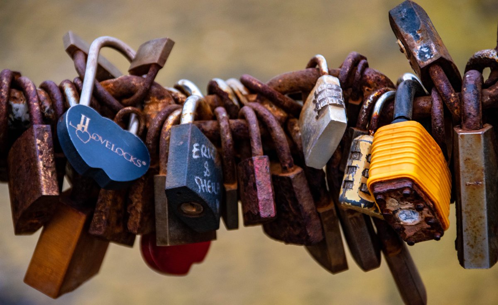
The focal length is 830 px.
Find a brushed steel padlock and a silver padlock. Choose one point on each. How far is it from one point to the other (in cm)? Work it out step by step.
Brushed steel padlock: at (322, 117), depth ≈ 38.1 cm
Silver padlock: at (362, 166), depth ≈ 37.1 cm
Difference in the image plane ≈ 2.8 cm
Depth difference = 38.1 - 37.1 = 1.0 cm
Straight-line distance = √(difference in the image plane² + depth difference²) = √(2.8² + 1.0²) = 3.0 cm
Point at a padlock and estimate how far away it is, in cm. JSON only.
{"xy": [410, 173], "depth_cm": 34.2}
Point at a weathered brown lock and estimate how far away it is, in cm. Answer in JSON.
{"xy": [32, 169], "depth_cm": 38.3}
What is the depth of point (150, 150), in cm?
40.8
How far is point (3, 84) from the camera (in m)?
0.399
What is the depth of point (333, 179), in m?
0.412
